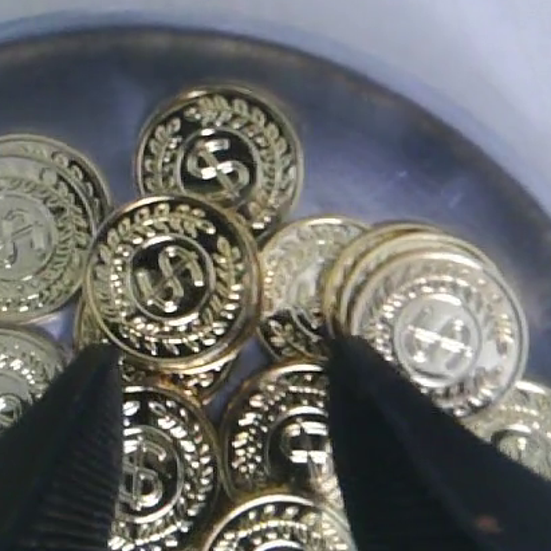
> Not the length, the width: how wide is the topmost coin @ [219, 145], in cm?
Looks like 2.3 centimetres.
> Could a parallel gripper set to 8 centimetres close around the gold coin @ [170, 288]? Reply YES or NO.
YES
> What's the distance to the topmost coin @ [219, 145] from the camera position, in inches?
It's roughly 5.2 inches from the lens.
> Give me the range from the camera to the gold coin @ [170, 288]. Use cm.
That's 12.8 centimetres.
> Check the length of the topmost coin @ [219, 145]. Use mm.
33 millimetres, roughly.
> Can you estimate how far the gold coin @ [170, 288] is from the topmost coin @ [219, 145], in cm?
That's roughly 3.0 centimetres.
